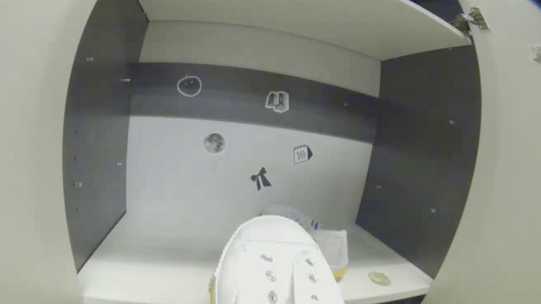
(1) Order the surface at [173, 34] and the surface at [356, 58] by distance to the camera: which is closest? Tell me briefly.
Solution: The nearer one is the surface at [173, 34].
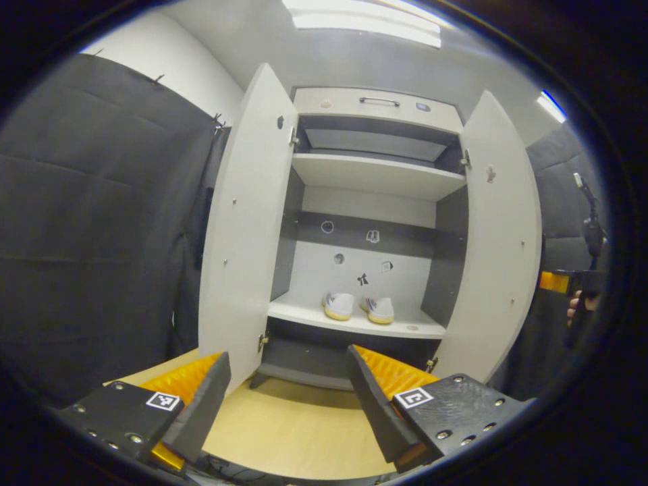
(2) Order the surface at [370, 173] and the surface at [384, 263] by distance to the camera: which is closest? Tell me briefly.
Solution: The nearer one is the surface at [370, 173].
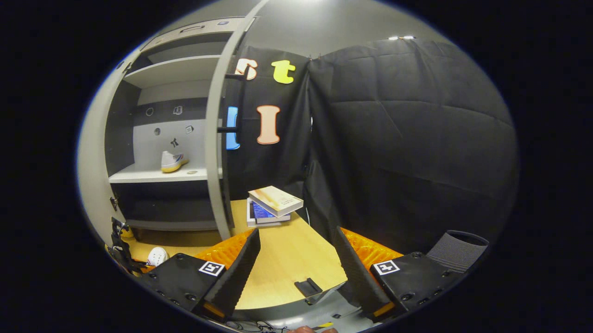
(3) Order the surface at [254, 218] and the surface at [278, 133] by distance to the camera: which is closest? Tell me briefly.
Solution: The nearer one is the surface at [254, 218].
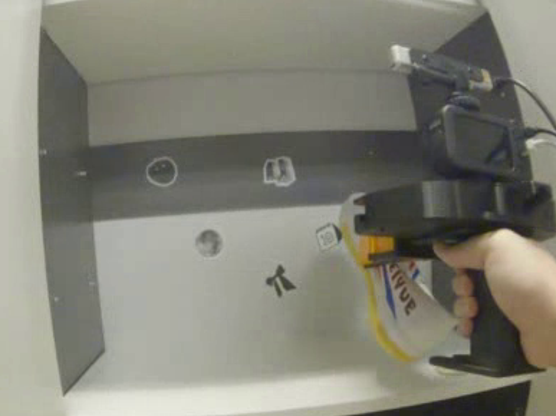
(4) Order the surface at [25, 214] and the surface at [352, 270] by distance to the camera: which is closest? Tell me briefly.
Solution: The nearer one is the surface at [25, 214].
